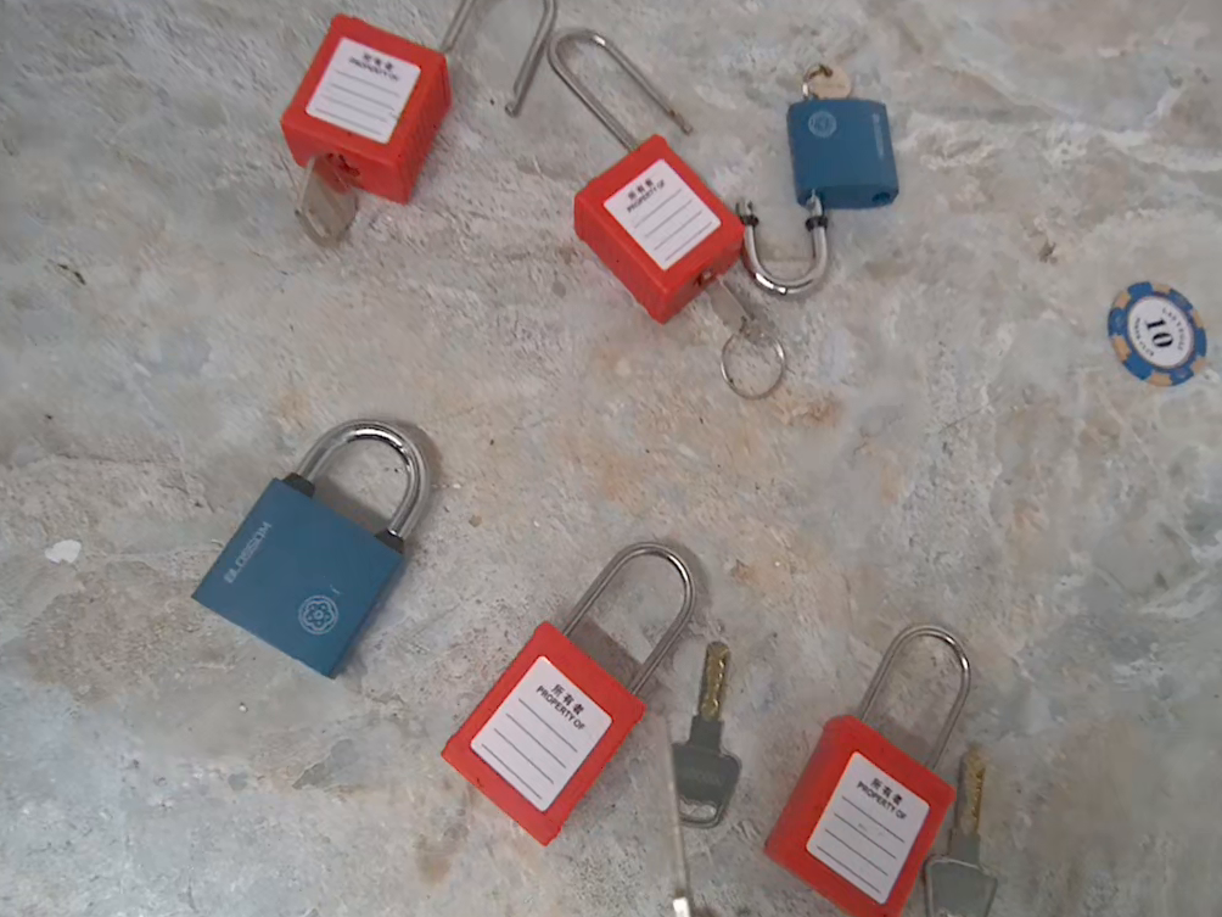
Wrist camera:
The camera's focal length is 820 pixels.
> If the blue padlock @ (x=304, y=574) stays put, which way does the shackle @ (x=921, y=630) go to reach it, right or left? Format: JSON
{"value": "left"}
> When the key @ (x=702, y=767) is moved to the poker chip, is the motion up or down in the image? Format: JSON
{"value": "up"}
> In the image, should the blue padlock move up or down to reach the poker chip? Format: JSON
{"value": "up"}
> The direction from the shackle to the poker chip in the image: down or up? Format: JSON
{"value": "up"}
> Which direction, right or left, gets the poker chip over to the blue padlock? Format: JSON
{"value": "left"}
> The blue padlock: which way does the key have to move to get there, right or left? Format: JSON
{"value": "left"}
